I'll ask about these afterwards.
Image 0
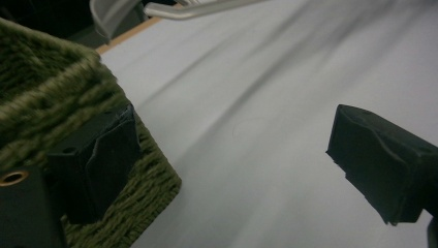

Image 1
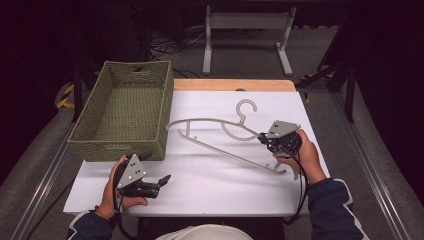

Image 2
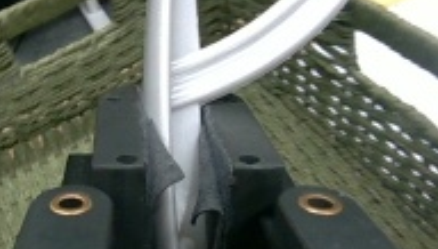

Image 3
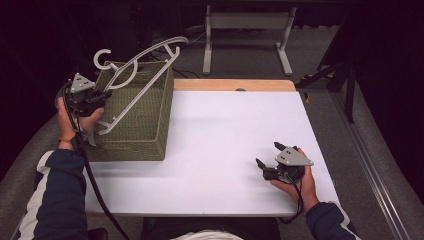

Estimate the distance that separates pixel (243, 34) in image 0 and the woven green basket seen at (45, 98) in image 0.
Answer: about 312 mm
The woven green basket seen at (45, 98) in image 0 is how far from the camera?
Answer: about 89 mm
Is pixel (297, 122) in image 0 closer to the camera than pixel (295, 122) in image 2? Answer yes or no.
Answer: yes
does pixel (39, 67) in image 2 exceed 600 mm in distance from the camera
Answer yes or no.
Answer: no
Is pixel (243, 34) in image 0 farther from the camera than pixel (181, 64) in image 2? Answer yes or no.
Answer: yes
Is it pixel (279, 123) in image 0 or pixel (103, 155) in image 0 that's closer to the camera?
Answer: pixel (103, 155) in image 0
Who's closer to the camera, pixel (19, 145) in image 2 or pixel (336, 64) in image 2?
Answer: pixel (336, 64) in image 2
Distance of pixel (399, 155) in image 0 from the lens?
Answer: about 65 mm
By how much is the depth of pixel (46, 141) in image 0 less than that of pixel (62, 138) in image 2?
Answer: 274 mm
